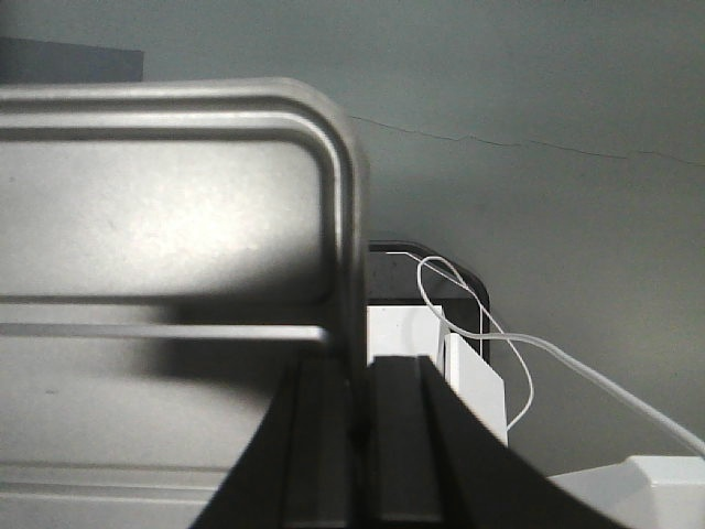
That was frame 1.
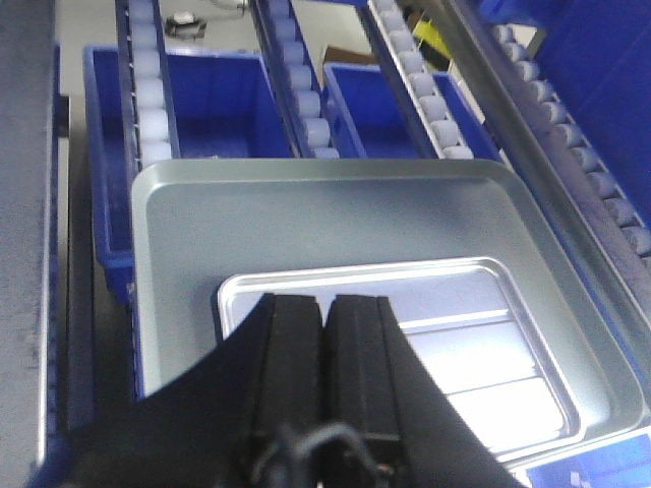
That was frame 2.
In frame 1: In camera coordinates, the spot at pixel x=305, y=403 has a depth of 97 millimetres.
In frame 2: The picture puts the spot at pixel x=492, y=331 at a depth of 380 millimetres.
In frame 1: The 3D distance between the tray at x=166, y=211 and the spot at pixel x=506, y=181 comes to 849 millimetres.
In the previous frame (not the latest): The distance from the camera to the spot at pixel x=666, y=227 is 941 millimetres.
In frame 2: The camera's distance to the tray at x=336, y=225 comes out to 393 millimetres.
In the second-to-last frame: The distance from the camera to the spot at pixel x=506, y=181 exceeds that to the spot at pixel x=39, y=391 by 782 millimetres.
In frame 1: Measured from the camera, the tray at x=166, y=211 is 127 millimetres away.
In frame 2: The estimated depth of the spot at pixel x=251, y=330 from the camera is 94 millimetres.
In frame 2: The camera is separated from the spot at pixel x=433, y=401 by 77 millimetres.
